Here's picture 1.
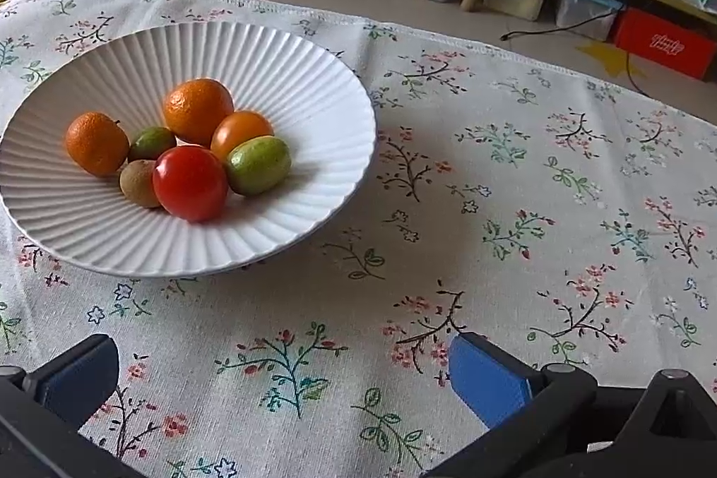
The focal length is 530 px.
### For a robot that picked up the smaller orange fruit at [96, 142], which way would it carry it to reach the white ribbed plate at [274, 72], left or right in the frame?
right

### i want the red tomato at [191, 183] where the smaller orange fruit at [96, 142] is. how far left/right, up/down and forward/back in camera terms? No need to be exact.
left: 55 mm; up: 24 mm; forward: 19 mm

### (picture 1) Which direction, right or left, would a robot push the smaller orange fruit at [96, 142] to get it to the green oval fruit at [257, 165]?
right

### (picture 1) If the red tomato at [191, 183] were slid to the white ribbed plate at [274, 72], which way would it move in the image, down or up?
up

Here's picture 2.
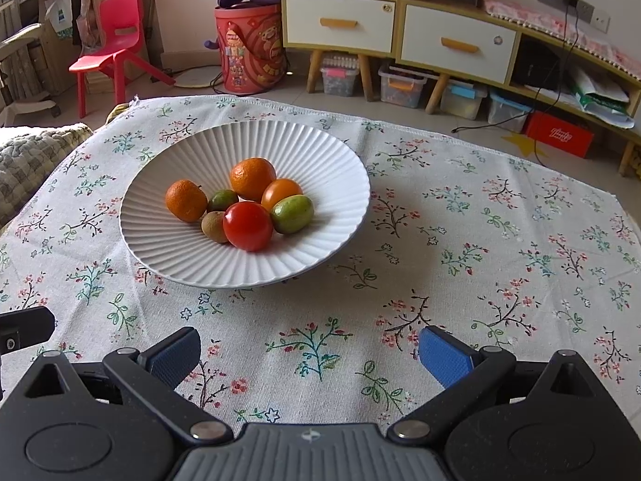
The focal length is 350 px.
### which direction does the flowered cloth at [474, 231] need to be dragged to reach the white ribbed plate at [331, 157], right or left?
left

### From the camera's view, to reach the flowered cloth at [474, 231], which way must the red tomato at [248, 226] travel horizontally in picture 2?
right

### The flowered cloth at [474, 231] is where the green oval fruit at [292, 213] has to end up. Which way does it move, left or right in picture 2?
right

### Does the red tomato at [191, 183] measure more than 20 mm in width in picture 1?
yes

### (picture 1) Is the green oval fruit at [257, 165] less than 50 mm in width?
yes

